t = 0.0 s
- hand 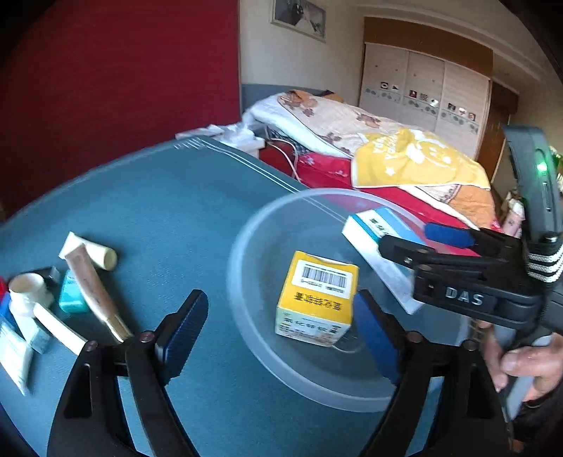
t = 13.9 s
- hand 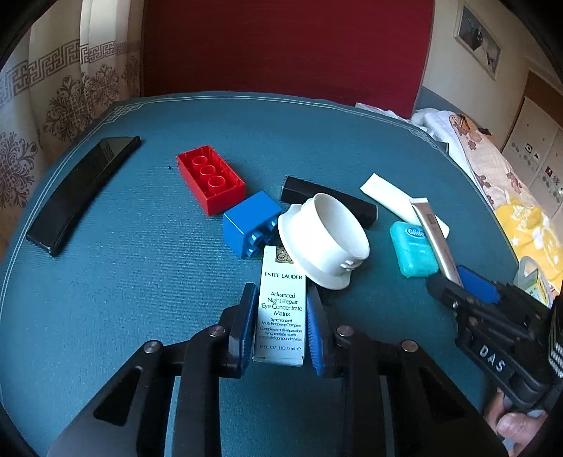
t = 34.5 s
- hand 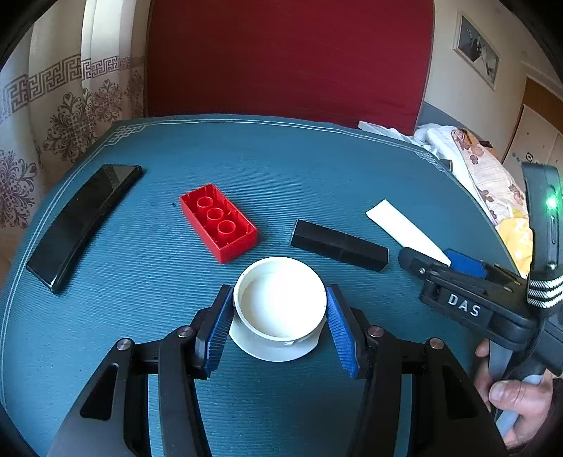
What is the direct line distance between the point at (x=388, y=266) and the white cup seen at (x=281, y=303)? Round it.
roughly 0.11 metres
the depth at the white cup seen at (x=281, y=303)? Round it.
0.12 metres or so.
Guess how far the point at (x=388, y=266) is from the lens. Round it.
About 0.17 metres.
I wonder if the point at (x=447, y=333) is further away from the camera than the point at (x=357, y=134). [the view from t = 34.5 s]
No
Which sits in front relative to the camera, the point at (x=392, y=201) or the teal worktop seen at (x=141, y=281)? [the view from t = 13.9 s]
The teal worktop seen at (x=141, y=281) is the nearer one.
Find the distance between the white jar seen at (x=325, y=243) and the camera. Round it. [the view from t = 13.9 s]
About 0.11 metres.
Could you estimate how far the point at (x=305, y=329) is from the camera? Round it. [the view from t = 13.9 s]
Estimated at 0.10 metres.
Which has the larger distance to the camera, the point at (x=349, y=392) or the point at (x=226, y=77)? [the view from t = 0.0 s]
Farther: the point at (x=226, y=77)
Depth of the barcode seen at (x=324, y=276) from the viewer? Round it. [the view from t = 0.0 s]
0.13 metres or so.
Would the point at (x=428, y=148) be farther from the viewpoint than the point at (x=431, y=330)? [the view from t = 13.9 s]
Yes
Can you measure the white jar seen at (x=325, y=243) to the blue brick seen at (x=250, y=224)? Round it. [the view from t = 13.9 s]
Close to 0.04 metres.
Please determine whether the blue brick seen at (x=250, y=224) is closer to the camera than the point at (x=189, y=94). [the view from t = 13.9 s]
Yes
